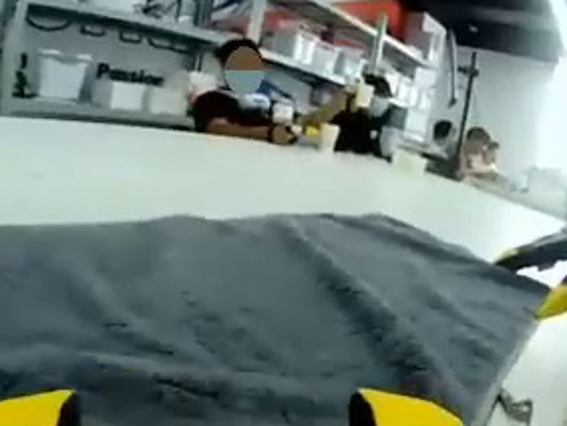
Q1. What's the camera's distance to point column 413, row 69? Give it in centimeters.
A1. 502.7 cm

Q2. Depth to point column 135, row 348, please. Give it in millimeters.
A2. 198 mm

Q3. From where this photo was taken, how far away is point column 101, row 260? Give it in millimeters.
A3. 281 mm

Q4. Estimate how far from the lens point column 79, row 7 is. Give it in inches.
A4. 71.2 in

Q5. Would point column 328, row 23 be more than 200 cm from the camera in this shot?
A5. yes

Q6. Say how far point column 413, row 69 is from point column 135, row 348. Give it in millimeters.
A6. 5468 mm

